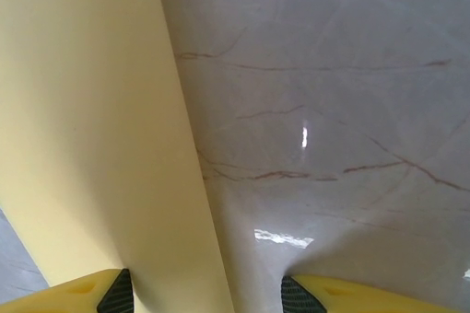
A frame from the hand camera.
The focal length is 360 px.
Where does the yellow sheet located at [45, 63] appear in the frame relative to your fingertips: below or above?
The yellow sheet located at [45, 63] appears above the fingertips in the frame.

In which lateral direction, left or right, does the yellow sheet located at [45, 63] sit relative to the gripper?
For the yellow sheet located at [45, 63], it's left.

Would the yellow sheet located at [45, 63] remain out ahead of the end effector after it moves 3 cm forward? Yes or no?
no

